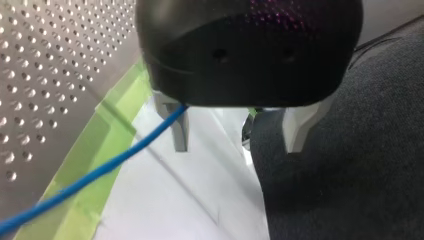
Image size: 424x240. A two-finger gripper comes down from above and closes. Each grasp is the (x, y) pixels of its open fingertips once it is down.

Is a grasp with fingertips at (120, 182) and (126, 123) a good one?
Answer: Yes

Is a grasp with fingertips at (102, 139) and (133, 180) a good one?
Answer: Yes

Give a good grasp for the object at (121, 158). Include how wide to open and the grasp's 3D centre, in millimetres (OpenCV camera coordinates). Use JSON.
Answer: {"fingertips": [[105, 146], [126, 175]], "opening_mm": 26, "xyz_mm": [-73, 24, 224]}

